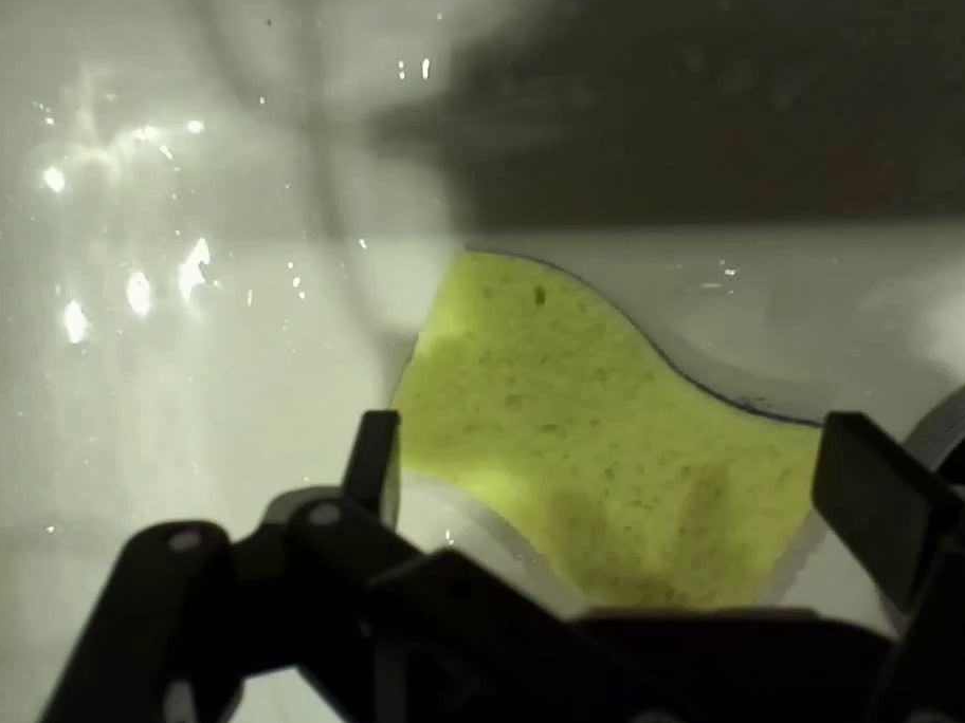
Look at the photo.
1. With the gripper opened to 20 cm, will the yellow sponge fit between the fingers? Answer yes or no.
yes
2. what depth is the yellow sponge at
about 22.7 cm
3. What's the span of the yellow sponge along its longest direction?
about 12.1 cm
